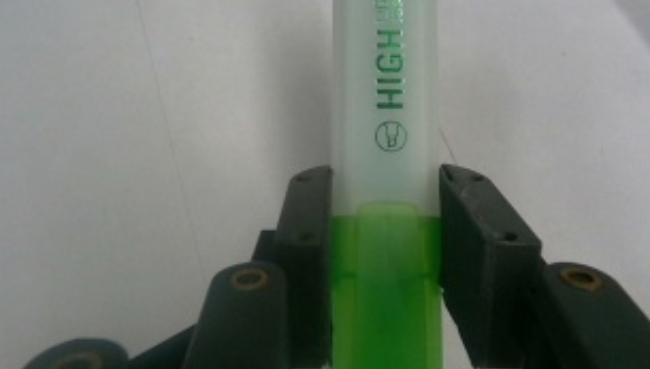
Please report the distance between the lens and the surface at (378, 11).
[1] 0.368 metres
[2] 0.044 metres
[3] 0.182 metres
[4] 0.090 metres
[4] 0.090 metres
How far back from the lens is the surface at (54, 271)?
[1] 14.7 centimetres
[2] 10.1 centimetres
[1] 14.7 centimetres
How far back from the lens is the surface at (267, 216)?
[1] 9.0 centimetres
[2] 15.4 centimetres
[2] 15.4 centimetres
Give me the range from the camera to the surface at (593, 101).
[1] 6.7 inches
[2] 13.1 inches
[1] 6.7 inches
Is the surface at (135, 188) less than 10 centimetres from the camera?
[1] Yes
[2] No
[2] No
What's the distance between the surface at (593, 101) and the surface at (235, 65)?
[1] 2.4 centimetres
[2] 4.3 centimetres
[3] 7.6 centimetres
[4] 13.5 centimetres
[4] 13.5 centimetres
